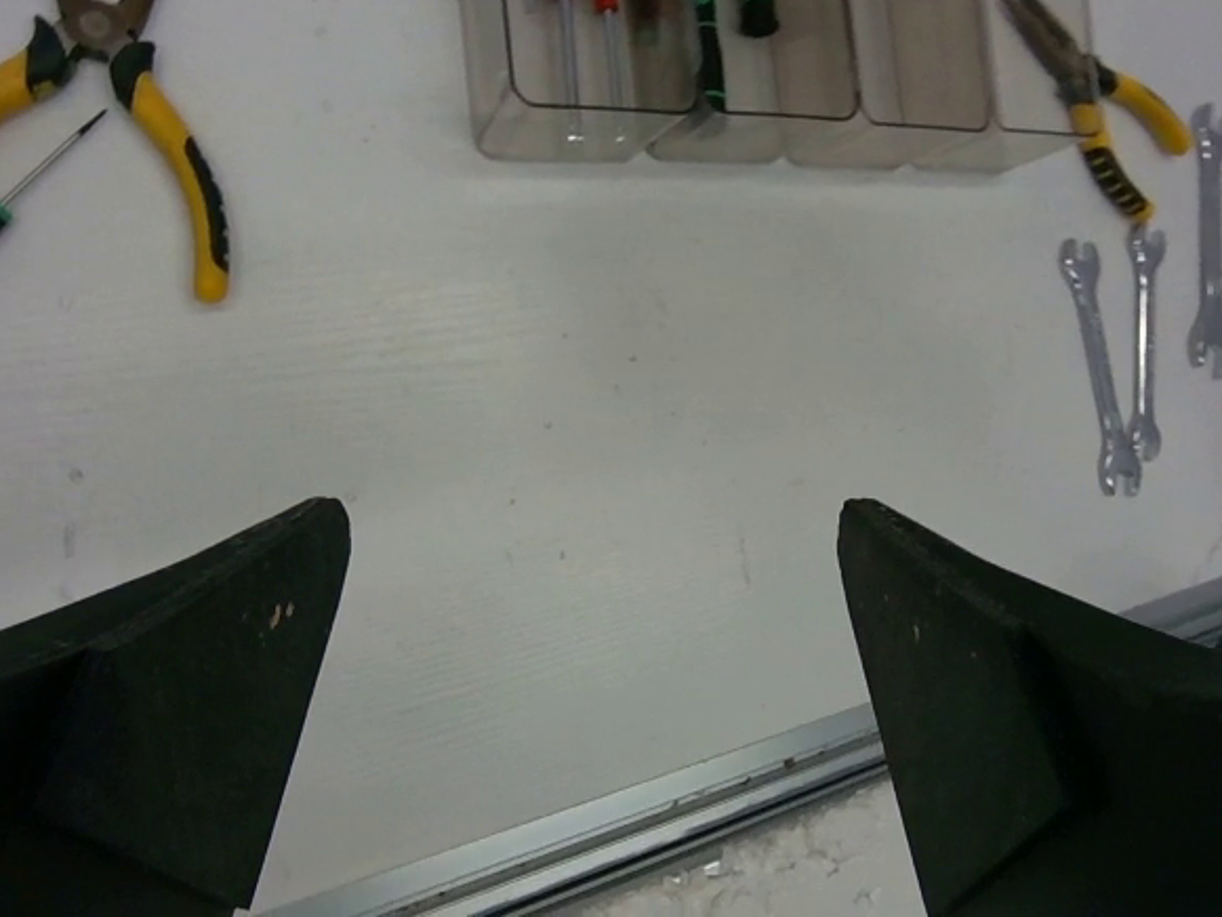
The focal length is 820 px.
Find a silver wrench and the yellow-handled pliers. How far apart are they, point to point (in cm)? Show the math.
Silver wrench: at (1077, 259), depth ≈ 48.2 cm
Yellow-handled pliers: at (102, 32), depth ≈ 28.1 cm
Offset across the image ≈ 45.1 cm
Depth offset = 48.2 - 28.1 = 20.1 cm
Distance = √(offset across the image² + depth offset²) = √(45.1² + 20.1²) = 49.4 cm
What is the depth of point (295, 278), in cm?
30.9
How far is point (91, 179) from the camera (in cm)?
28.4
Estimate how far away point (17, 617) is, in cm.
26.9
